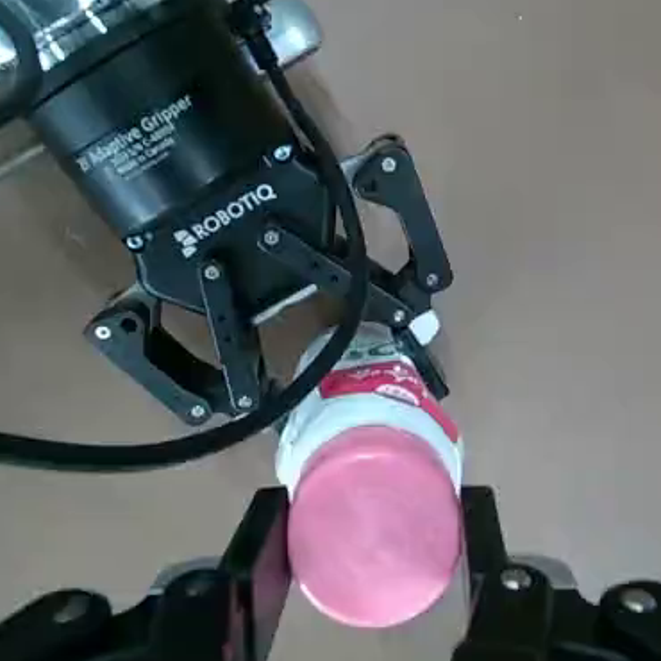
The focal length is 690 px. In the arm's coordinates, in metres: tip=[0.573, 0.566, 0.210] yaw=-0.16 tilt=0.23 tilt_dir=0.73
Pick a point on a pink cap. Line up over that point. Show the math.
Pink cap: pixel (376, 515)
Where the gripper would land: (377, 509)
Offset right in the image ≈ -0.001 m
Offset up in the image ≈ -0.002 m
Image right, in the arm's axes = (cos(yaw), sin(yaw)) = (cos(-0.16), sin(-0.16)) = (0.987, -0.159)
Image up, in the arm's axes = (-sin(yaw), cos(yaw)) = (0.159, 0.987)
Move = offset right × image right + offset up × image up = -0.001 × (0.987, -0.159) + (-0.002) × (0.159, 0.987) = (-0.001, -0.002) m
Goal = tip + move = (0.573, 0.566) + (-0.001, -0.002) = (0.572, 0.564) m
Length of the move = √((-0.001)² + (-0.002)²) = 0.002 m
Already lined up (within 0.02 m)? 0.002 < 0.02, so yes
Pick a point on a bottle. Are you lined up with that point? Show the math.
Bottle: pixel (368, 458)
Where the gripper would land: (377, 509)
Offset right in the image ≈ -0.002 m
Offset up in the image ≈ 0.011 m
Image right, in the arm's axes = (cos(yaw), sin(yaw)) = (cos(-0.16), sin(-0.16)) = (0.987, -0.159)
Image up, in the arm's axes = (-sin(yaw), cos(yaw)) = (0.159, 0.987)
Move = offset right × image right + offset up × image up = -0.002 × (0.987, -0.159) + 0.011 × (0.159, 0.987) = (0.000, 0.011) m
Goal = tip + move = (0.573, 0.566) + (0.000, 0.011) = (0.573, 0.577) m
Length of the move = √(0.000² + 0.011²) = 0.011 m
Lined up (within 0.02 m)? 0.011 < 0.02, so yes
